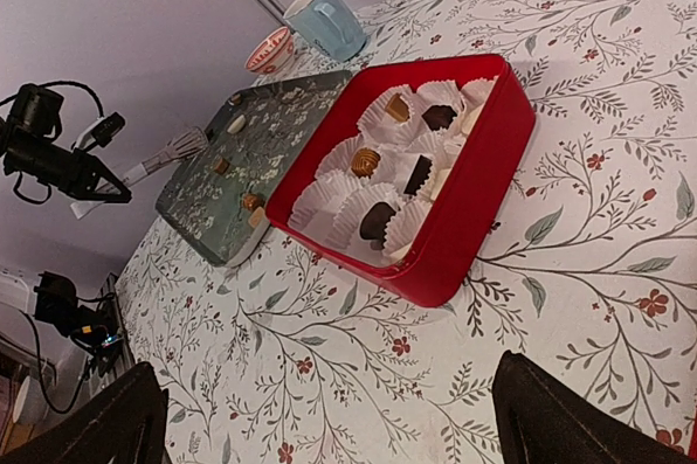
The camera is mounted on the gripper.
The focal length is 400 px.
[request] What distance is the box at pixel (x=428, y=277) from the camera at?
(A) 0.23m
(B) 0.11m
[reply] A
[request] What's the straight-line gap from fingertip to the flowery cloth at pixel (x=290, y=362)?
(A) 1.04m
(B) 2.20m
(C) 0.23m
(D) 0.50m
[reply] C
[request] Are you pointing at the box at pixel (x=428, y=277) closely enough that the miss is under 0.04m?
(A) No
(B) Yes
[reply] A
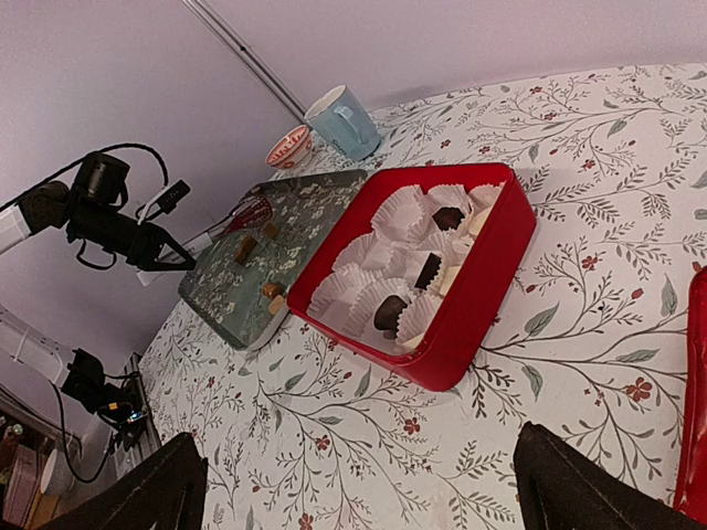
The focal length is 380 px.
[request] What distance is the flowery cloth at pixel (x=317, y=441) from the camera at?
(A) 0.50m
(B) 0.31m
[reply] B
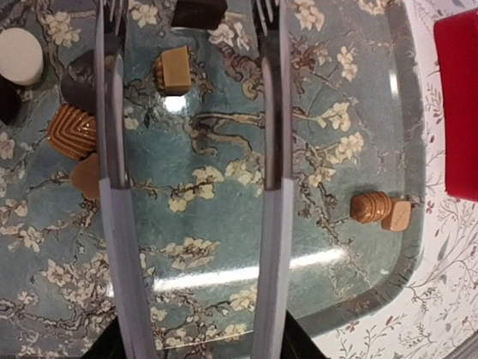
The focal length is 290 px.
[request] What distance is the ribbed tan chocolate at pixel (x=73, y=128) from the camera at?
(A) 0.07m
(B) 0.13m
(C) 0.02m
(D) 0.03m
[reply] B
